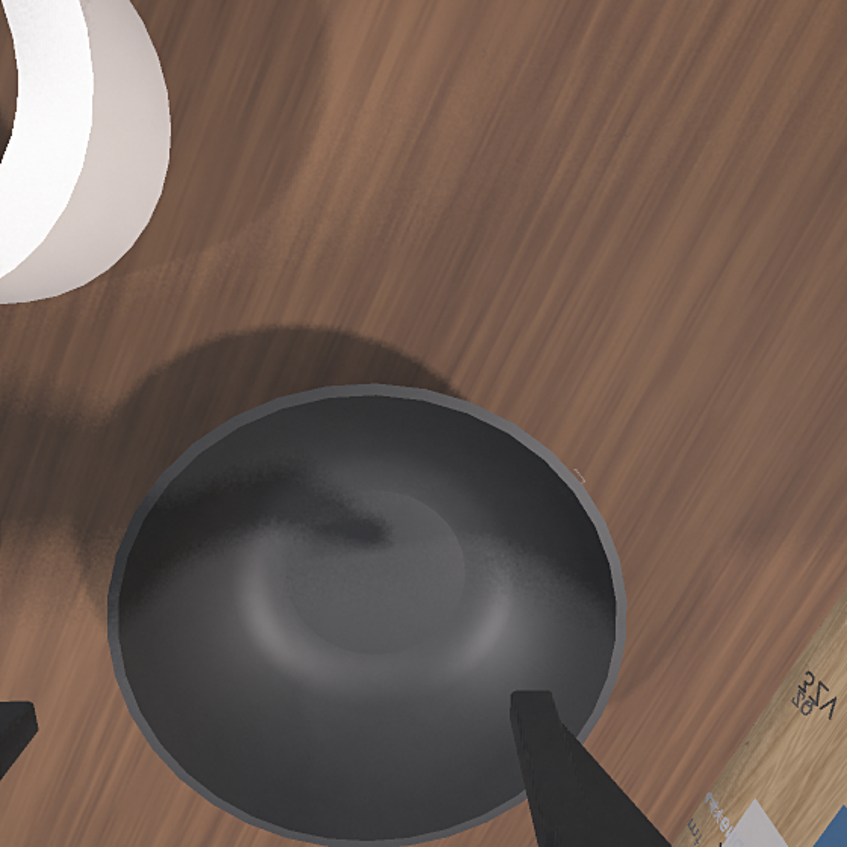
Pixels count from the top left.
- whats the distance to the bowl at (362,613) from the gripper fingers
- 7.1 cm
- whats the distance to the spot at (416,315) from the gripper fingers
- 11.7 cm
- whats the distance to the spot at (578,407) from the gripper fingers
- 12.7 cm
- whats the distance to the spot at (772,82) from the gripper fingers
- 22.0 cm
